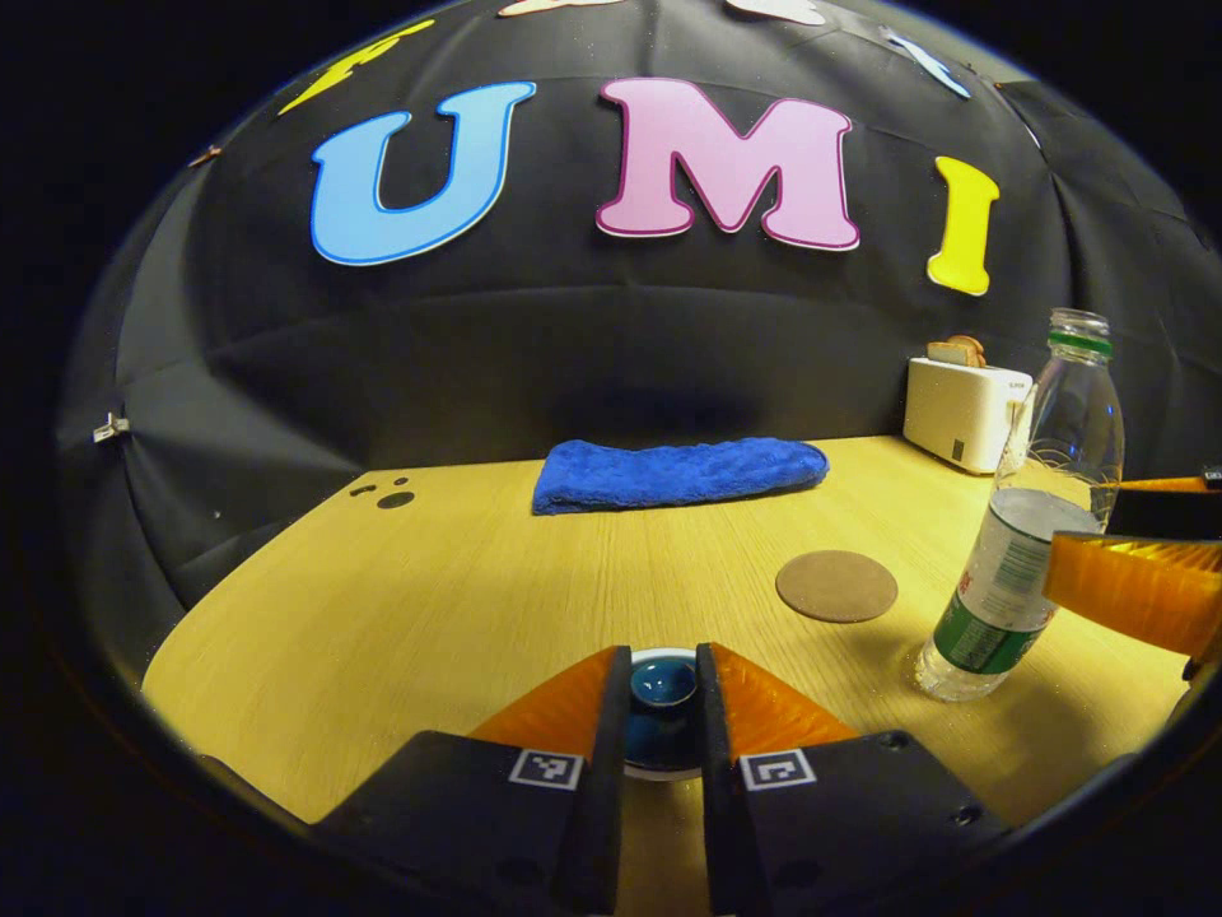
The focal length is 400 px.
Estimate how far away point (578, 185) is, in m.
0.382
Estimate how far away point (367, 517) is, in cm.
42.4
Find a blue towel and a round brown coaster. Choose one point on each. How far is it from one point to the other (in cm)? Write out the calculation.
Blue towel: pixel (595, 475), depth ≈ 49.0 cm
Round brown coaster: pixel (838, 587), depth ≈ 26.2 cm
Offset across the image ≈ 22.5 cm
Depth offset = 49.0 - 26.2 = 22.8 cm
Total distance = sqrt(offset across the image^2 + depth offset^2) = sqrt(22.5^2 + 22.8^2) = 32.0 cm
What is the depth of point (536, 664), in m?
0.213
